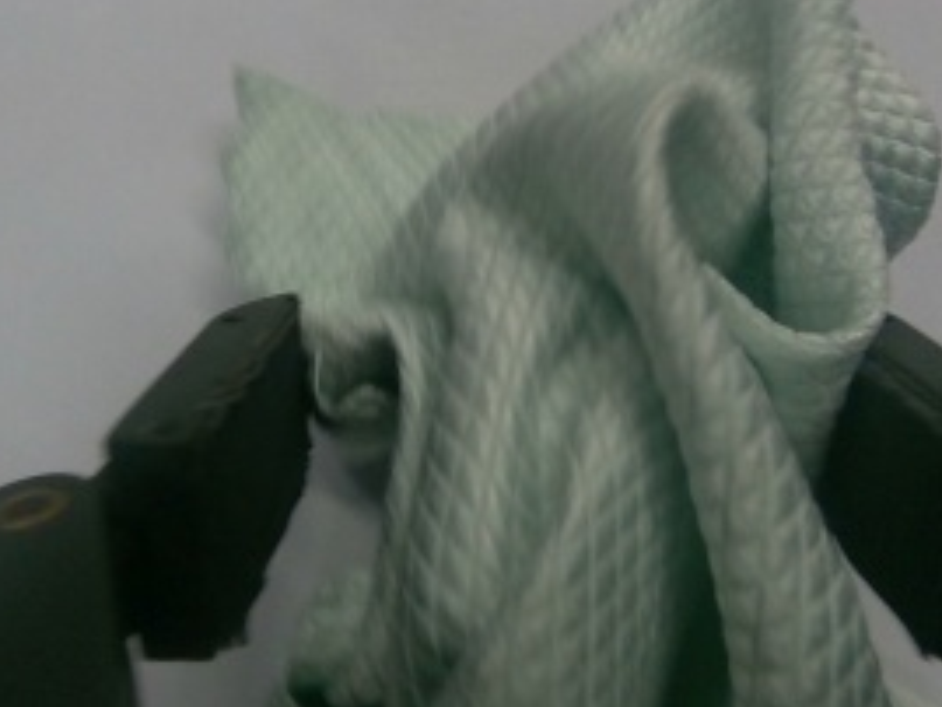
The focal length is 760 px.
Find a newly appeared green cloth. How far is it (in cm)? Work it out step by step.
Location: (586, 271)
Endpoints: (306, 315), (880, 315)
Apparent span = 880 - 306 = 574 px
Real span ≈ 6.4 cm
Depth = focal length × real span / apparent span = 760 × 6.4 / 574 = 8.5 cm
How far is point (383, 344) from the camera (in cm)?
9.1
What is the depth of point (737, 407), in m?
0.069
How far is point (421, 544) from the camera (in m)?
0.075
